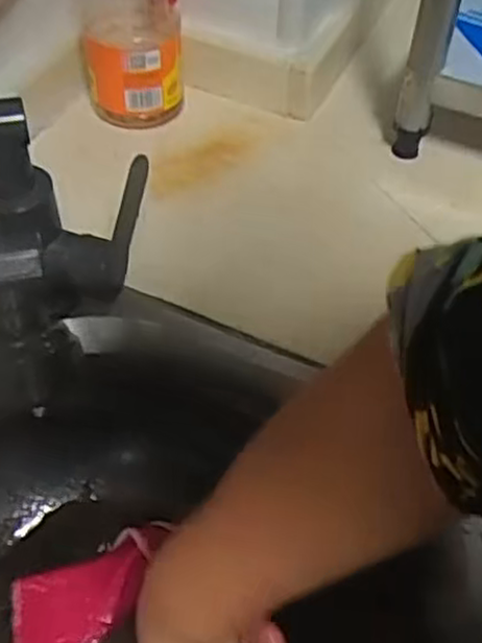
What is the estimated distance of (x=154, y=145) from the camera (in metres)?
0.712

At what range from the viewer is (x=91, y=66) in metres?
0.703

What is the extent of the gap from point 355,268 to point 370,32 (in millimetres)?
357

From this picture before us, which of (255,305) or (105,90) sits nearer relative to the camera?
(255,305)

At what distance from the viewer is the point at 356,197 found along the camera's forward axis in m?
0.663

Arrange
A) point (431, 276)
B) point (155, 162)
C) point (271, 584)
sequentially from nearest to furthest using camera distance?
1. point (431, 276)
2. point (271, 584)
3. point (155, 162)

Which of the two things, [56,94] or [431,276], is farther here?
[56,94]

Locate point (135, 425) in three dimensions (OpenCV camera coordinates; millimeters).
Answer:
(-68, 67, 486)

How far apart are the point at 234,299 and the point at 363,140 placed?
21.6 cm

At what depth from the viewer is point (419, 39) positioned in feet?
2.029

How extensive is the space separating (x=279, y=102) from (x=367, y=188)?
0.132 meters

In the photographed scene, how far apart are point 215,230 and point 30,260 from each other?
0.342 meters

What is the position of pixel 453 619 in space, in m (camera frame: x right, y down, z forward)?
(0.131, 0.184, 0.449)

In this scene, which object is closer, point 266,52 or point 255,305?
point 255,305

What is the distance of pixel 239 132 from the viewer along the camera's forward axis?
2.376 ft

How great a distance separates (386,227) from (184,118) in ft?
0.756

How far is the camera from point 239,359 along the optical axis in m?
0.541

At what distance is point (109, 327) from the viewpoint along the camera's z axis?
0.569 metres

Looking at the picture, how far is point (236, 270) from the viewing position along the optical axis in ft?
2.064

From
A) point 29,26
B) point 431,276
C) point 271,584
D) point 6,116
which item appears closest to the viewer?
point 431,276

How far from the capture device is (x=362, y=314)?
2.002 ft

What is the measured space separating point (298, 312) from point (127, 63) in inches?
10.60

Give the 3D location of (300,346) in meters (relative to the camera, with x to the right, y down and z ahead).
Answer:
(0.048, 0.020, 0.598)
